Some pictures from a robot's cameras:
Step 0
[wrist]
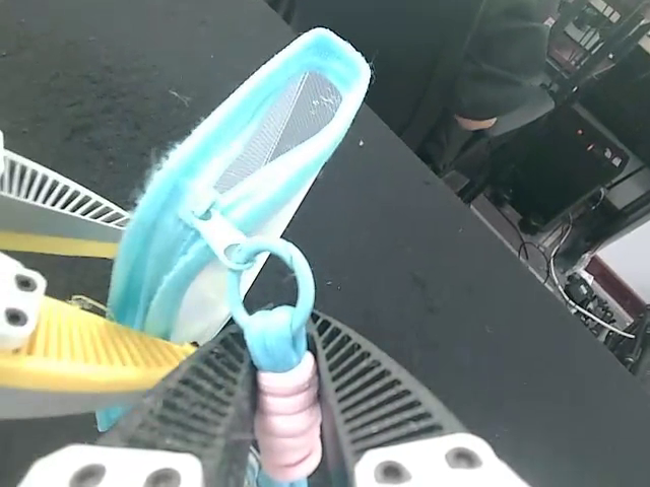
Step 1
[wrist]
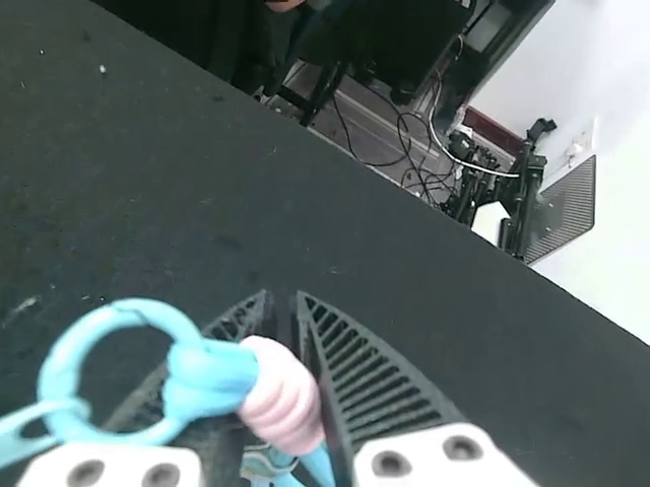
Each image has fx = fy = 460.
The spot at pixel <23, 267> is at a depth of 25.2 centimetres.
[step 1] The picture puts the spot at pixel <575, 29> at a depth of 136.7 centimetres.
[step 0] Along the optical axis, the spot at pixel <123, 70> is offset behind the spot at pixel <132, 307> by 26.7 centimetres.
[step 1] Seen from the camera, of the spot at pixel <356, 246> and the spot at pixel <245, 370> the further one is the spot at pixel <356, 246>.
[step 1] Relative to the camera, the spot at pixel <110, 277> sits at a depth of 26.5 centimetres.
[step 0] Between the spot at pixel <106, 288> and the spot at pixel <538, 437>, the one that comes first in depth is the spot at pixel <106, 288>.
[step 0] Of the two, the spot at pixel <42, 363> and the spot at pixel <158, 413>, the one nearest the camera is the spot at pixel <158, 413>.
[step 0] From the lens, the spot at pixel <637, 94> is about 128.2 centimetres away.
